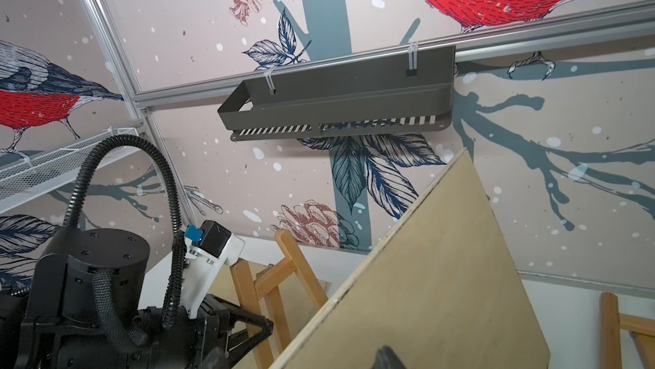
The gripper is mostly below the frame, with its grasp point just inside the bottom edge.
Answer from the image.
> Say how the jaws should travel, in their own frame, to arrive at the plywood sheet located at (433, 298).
The gripper should go 0.118 m to the right, 0.101 m down and 0.130 m forward.
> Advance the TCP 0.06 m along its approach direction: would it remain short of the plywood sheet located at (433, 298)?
Yes.
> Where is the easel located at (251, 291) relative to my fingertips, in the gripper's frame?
Using the gripper's own axes, the move from the fingertips to the easel located at (251, 291) is 0.059 m to the left, 0.146 m down and 0.185 m forward.
